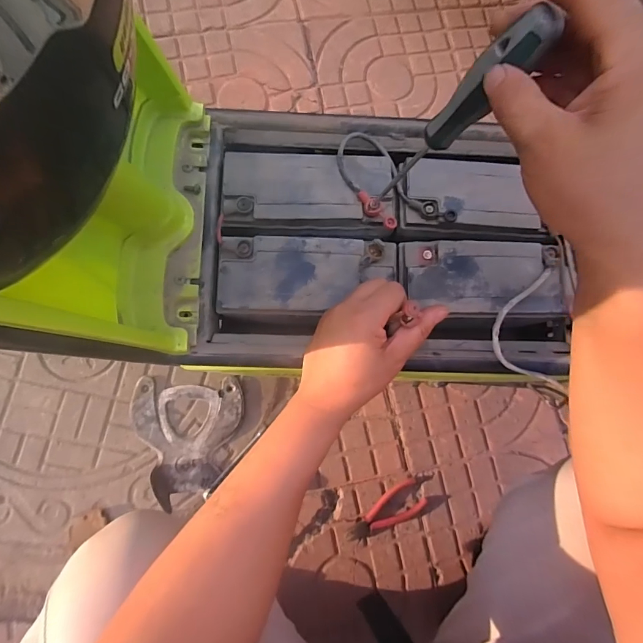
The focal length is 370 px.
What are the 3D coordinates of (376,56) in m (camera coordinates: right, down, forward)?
(0.111, -0.538, 0.756)

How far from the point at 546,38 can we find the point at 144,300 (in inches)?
13.07

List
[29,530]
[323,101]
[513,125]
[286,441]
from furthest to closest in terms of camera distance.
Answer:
[323,101] → [29,530] → [286,441] → [513,125]

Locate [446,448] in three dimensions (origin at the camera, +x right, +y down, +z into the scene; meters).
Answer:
(0.219, 0.223, 0.655)

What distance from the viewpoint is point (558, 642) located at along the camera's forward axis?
0.302 meters

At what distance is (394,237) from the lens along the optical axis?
1.310 feet

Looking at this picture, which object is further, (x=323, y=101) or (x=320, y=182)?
(x=323, y=101)

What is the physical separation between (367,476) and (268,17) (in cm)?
89.7

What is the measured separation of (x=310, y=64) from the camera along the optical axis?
2.406ft

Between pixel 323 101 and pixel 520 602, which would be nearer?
pixel 520 602

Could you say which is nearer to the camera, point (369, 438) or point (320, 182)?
point (320, 182)

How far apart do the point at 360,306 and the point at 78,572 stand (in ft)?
0.978

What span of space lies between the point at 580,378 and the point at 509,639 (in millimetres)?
257

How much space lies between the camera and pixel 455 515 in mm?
637

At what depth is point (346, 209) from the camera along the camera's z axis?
37.3 cm

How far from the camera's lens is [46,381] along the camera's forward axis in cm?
62.3

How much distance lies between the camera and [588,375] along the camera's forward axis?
23.8 cm

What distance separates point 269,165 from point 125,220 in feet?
0.492

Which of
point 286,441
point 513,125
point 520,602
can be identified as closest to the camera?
point 513,125

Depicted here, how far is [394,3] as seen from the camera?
30.61 inches

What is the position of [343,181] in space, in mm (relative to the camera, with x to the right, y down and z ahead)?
(22, -141, 374)

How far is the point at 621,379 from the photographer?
21.7 centimetres

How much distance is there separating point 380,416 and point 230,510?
44.1 cm
